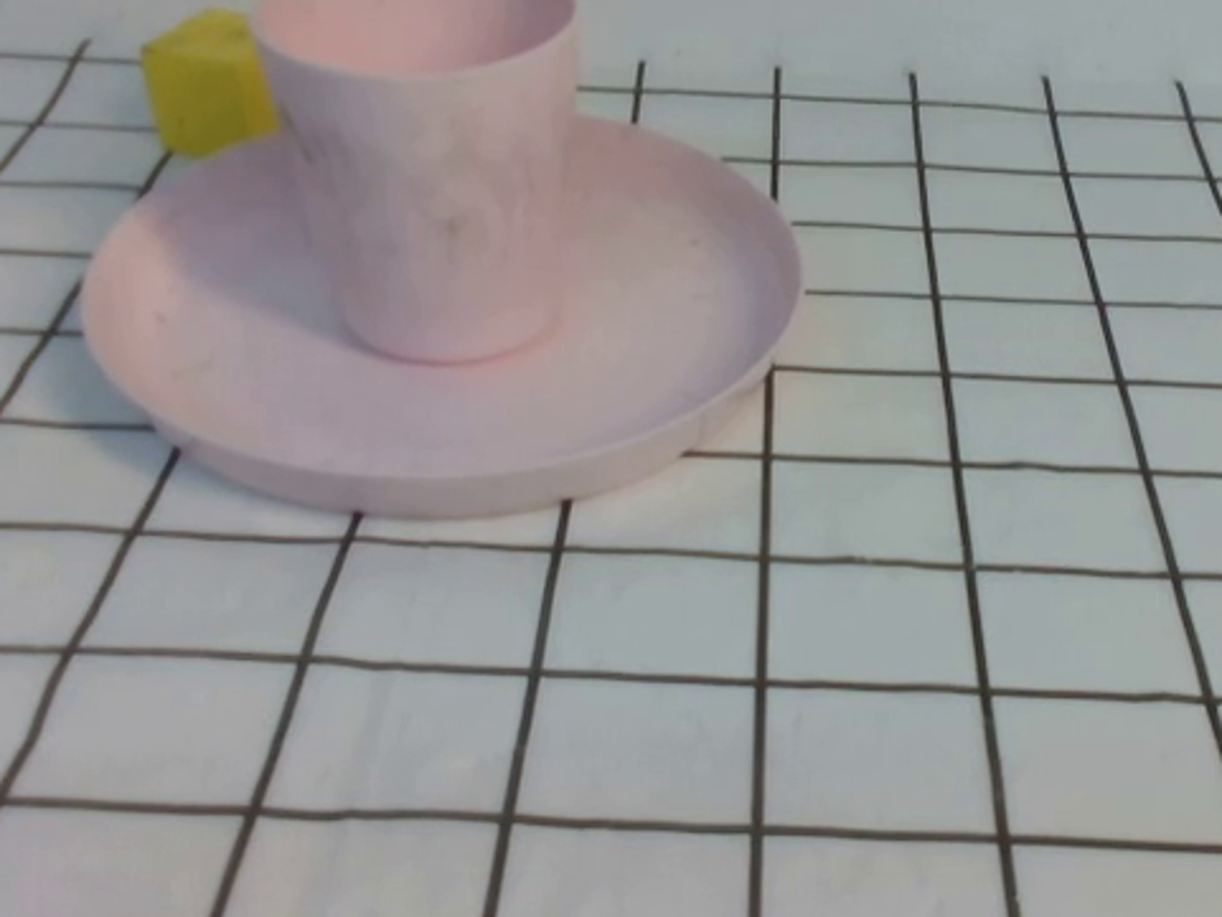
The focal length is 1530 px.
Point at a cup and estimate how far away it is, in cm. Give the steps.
Position in the image: (438, 151)
Edge pixels: (306, 156), (562, 156)
Apparent size = 562 - 306 = 256 px
True size ≈ 6.4 cm
Depth = focal length · true size / apparent size = 1530 · 6.4 / 256 = 38.2 cm
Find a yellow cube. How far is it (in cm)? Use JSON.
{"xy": [201, 82], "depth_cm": 49.6}
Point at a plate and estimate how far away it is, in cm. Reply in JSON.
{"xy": [677, 316], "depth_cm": 45.5}
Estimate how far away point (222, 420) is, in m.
0.407
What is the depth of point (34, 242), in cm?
47.8
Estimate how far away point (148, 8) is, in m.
0.583
